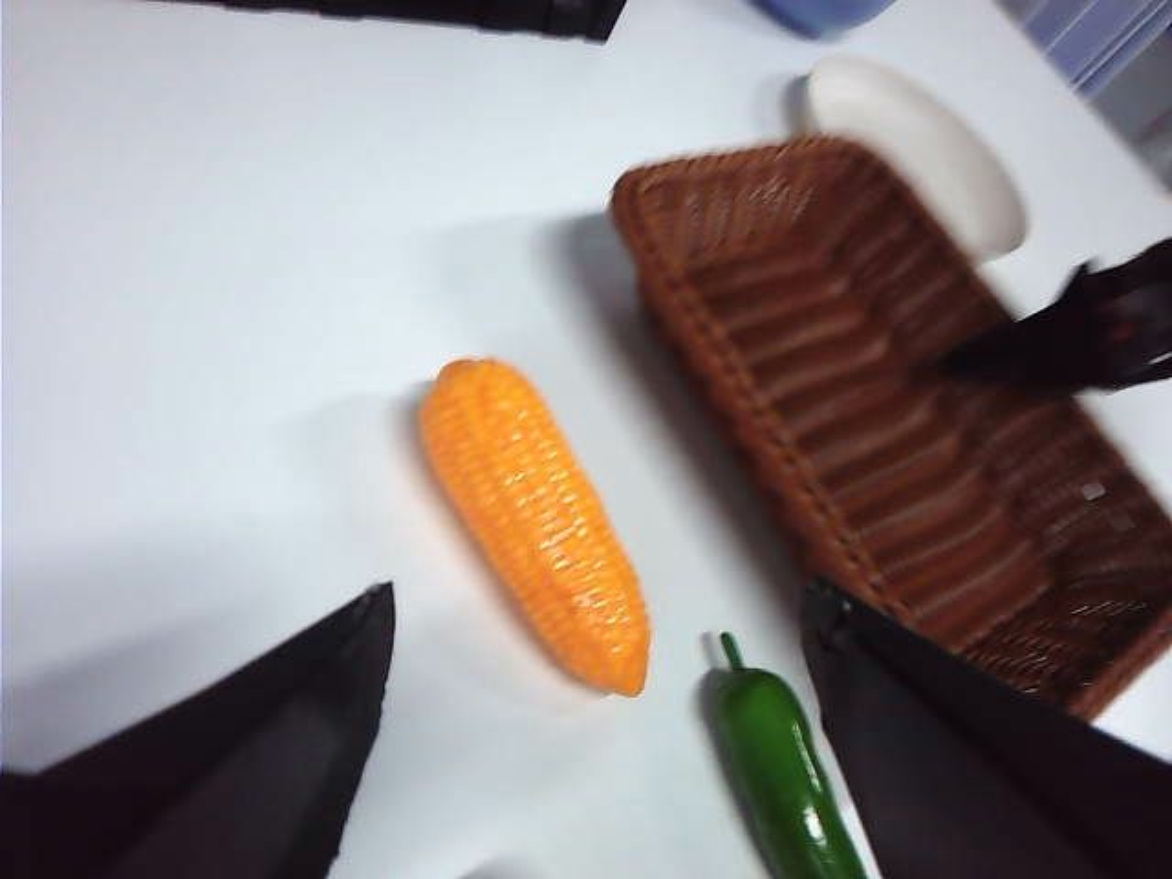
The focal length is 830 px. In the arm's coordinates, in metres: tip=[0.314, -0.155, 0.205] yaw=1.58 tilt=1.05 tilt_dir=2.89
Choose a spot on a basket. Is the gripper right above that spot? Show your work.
Basket: pixel (863, 422)
Where the gripper would land: (364, 861)
Error right in the picture ≈ 0.219 m
Error up in the picture ≈ 0.217 m
Picture right, in the arm's axes = (cos(yaw), sin(yaw)) = (cos(1.58), sin(1.58)) = (-0.009, 1.000)
Picture up, in the arm's axes = (-sin(yaw), cos(yaw)) = (-1.000, -0.009)
Move = error right × picture right + error up × picture up = 0.219 × (-0.009, 1.000) + 0.217 × (-1.000, -0.009) = (-0.219, 0.217) m
Goal = tip + move = (0.314, -0.155) + (-0.219, 0.217) = (0.095, 0.062) m
Distance to move = √((-0.219)² + 0.217²) = 0.308 m
Lined up (within 0.02 m)? 0.308 ≥ 0.02, so no
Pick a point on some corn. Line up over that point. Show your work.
Corn: pixel (533, 513)
Where the gripper would land: (364, 861)
Error right in the picture ≈ 0.031 m
Error up in the picture ≈ 0.101 m
Picture right, in the arm's axes = (cos(yaw), sin(yaw)) = (cos(1.58), sin(1.58)) = (-0.009, 1.000)
Picture up, in the arm's axes = (-sin(yaw), cos(yaw)) = (-1.000, -0.009)
Move = error right × picture right + error up × picture up = 0.031 × (-0.009, 1.000) + 0.101 × (-1.000, -0.009) = (-0.101, 0.030) m
Goal = tip + move = (0.314, -0.155) + (-0.101, 0.030) = (0.213, -0.125) m
Distance to move = √((-0.101)² + 0.030²) = 0.105 m
Lined up before moving (within 0.02 m)? 0.105 ≥ 0.02, so no
